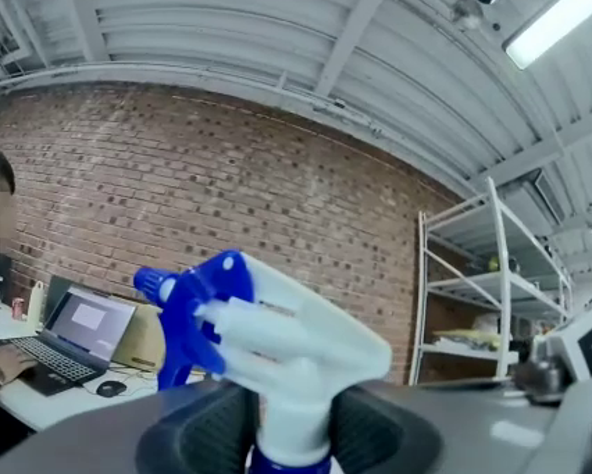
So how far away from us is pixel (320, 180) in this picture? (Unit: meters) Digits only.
1.362
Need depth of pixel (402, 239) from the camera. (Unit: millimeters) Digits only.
1441
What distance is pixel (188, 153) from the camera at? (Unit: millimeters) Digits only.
1141
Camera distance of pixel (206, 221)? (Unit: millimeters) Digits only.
1052
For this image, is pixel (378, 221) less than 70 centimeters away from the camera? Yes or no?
no
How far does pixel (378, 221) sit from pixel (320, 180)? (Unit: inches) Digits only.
19.2
